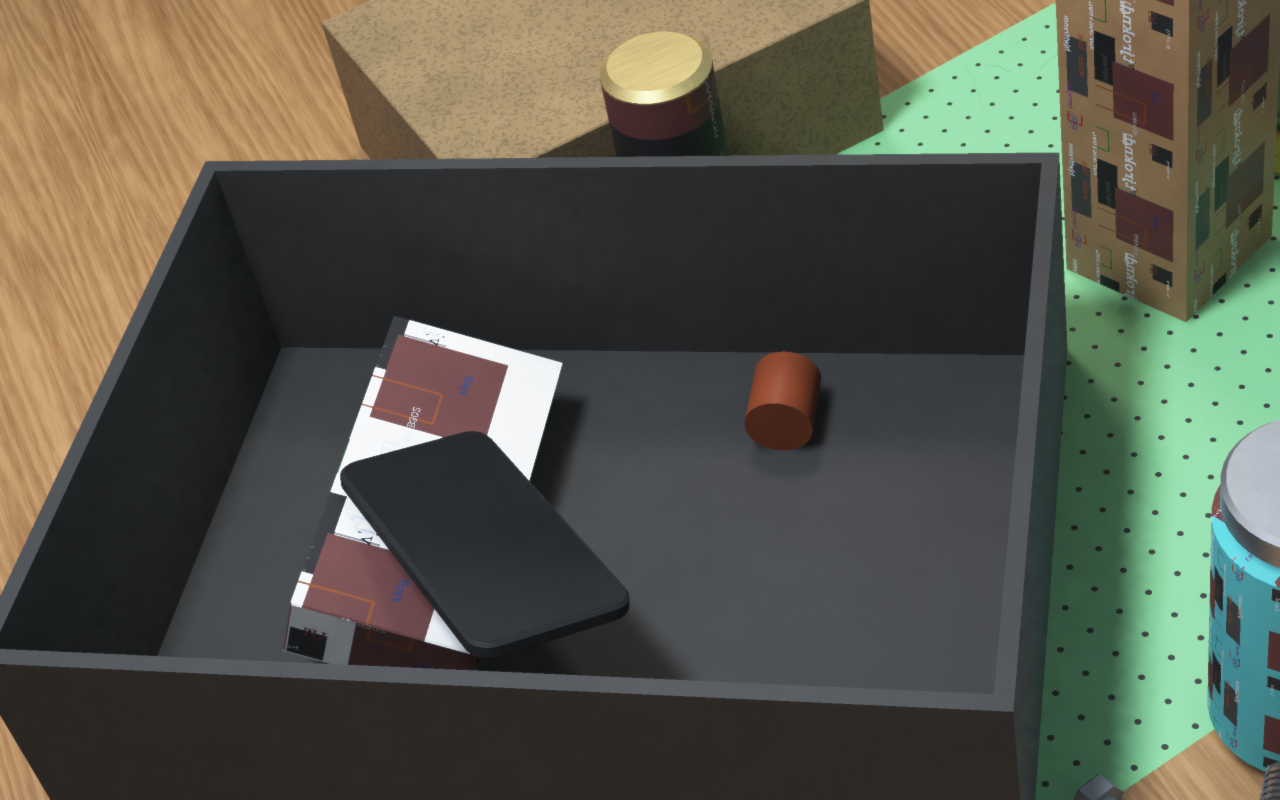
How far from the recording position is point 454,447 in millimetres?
1007

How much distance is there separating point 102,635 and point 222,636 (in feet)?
0.223

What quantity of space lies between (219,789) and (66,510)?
0.132 meters

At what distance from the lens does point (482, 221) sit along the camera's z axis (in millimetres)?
1072

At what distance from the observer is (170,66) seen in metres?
1.359

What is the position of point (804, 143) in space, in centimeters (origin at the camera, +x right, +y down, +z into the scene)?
(8.5, -13.3, 118.5)

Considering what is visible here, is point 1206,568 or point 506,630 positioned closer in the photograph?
point 506,630

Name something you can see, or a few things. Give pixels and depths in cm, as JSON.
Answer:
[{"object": "cylinder", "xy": [783, 401], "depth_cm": 103.3}]

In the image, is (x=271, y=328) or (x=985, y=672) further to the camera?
(x=271, y=328)

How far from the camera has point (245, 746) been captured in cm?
89.2

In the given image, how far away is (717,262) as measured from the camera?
1.064 metres

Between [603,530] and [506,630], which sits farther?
[603,530]

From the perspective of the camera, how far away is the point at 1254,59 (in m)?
1.012

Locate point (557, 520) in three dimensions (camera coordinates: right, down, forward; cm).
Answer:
(-3.5, 5.1, 96.0)

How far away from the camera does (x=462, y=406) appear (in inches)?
40.95

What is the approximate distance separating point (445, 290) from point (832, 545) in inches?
9.34

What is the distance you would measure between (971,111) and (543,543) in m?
0.401

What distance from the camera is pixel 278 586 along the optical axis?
1.045 meters
